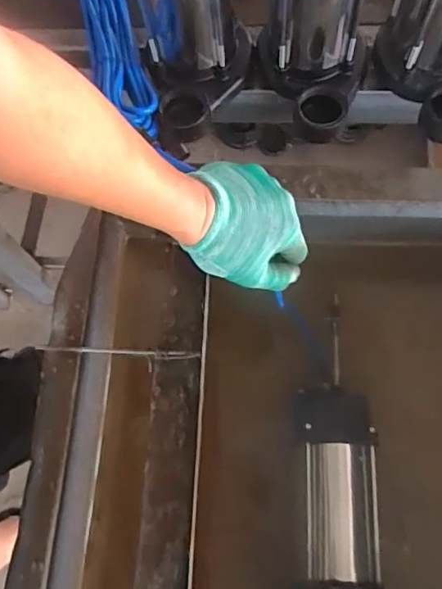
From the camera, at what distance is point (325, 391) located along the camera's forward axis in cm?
63.3

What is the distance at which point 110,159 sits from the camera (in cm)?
33.1

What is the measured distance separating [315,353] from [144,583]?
0.312 meters

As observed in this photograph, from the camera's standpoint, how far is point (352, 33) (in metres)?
0.506

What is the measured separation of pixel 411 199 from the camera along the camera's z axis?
1.733 ft

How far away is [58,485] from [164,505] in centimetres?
9.4

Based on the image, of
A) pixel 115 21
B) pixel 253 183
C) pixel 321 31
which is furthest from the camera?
pixel 115 21

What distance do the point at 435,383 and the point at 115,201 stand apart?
0.446 m

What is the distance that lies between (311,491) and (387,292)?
24.8 centimetres

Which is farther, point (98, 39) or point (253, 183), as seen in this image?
point (98, 39)

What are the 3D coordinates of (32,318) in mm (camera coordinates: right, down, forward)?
(-482, 58, 1370)

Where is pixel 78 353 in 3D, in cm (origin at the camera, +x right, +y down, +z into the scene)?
(-13.2, 5.4, 49.5)

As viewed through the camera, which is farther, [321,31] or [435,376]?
[435,376]

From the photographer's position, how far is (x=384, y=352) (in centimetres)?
63.7

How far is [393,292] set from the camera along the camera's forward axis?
63.9 cm

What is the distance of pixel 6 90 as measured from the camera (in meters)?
0.258

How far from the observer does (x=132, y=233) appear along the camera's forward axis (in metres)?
0.664

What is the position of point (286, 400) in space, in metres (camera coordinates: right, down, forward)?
(0.079, 0.126, 0.635)

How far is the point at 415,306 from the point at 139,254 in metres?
0.349

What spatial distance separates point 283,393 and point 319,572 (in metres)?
0.189

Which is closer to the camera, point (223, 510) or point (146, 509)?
point (146, 509)

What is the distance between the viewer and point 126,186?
1.165 feet

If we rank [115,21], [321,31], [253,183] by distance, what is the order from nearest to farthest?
[253,183]
[321,31]
[115,21]
